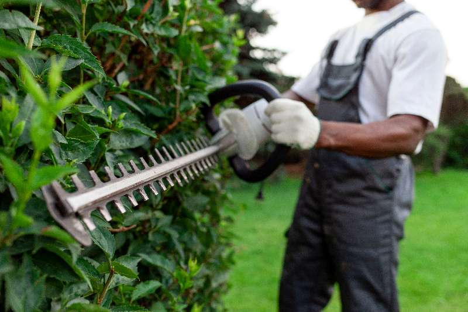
The black handle grip at (214,127) has a width of 0.2 metres.
As far as I can tell, the hedge trimmer at (159,168) is 1.2 metres from the camera.
